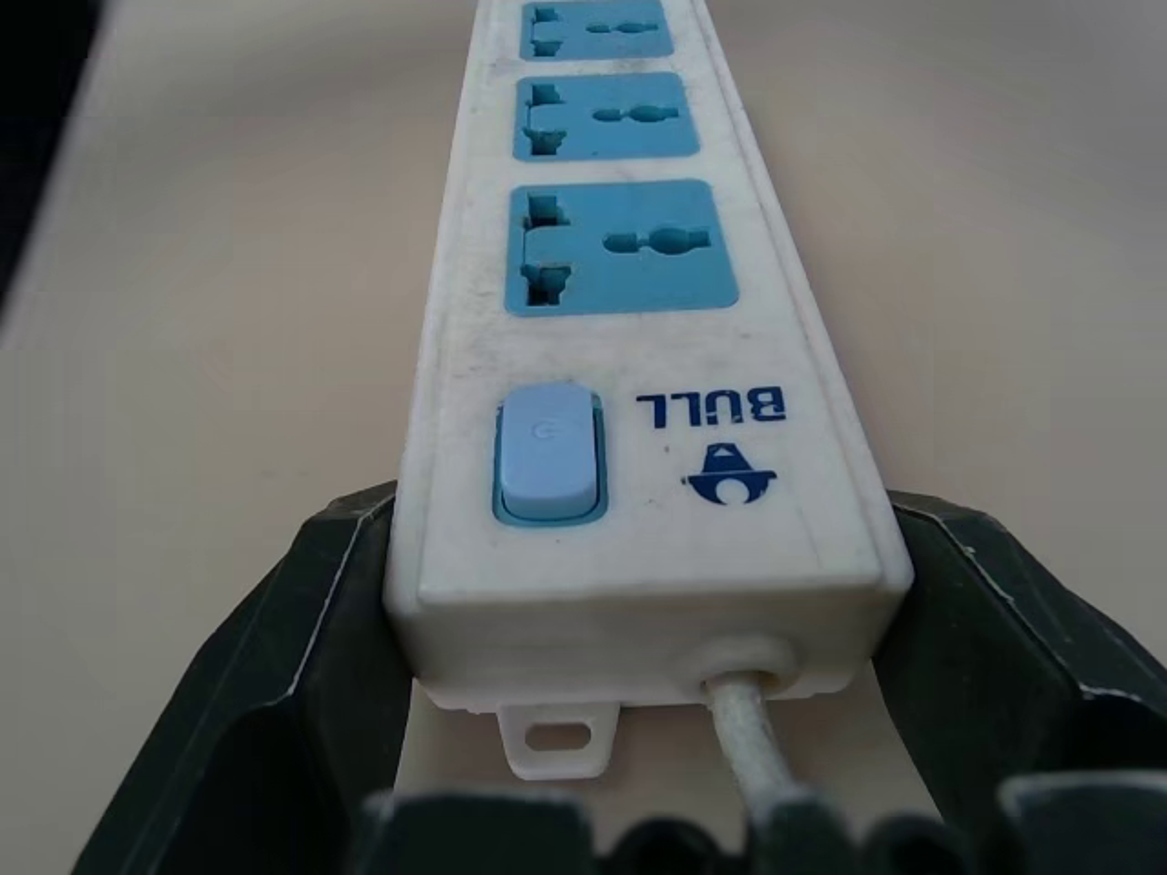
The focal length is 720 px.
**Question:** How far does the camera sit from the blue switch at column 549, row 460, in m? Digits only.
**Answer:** 0.077

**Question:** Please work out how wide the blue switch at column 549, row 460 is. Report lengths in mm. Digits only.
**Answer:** 11

